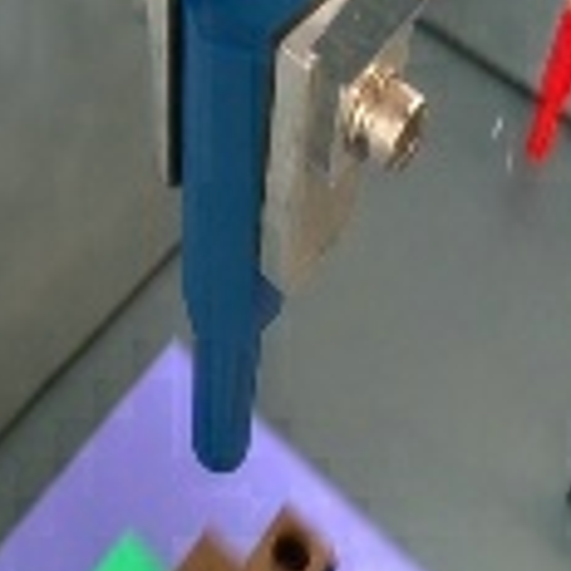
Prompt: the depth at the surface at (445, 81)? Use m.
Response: 0.657m

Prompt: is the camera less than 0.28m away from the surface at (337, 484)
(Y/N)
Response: N

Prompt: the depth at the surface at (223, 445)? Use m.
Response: 0.196m

